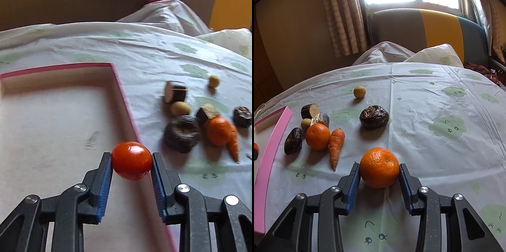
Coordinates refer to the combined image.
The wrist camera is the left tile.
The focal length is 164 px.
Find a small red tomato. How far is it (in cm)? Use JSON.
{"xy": [131, 160], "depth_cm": 10.0}
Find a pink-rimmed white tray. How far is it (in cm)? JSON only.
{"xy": [50, 130], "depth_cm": 18.2}
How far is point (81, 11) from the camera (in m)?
0.989
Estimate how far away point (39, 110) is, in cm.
19.7
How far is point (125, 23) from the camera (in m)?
0.380
